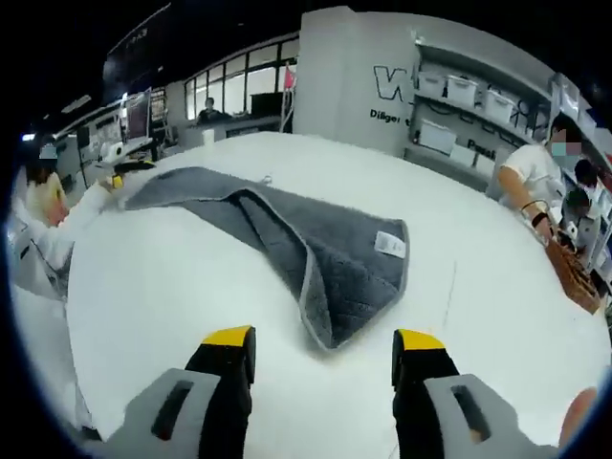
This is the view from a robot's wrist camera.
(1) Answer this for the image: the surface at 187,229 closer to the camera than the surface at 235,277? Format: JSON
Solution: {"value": false}
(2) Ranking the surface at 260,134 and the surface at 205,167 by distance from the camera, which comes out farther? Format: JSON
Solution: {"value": "surface at 260,134"}
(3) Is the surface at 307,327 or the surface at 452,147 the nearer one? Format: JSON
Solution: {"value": "surface at 307,327"}
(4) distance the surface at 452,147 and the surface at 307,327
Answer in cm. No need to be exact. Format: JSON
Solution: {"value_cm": 222}
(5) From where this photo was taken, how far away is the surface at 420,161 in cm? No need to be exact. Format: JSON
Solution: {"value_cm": 209}
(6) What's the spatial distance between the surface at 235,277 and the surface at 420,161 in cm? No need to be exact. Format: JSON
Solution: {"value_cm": 249}
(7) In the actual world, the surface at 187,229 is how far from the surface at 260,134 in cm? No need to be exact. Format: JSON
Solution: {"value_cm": 106}
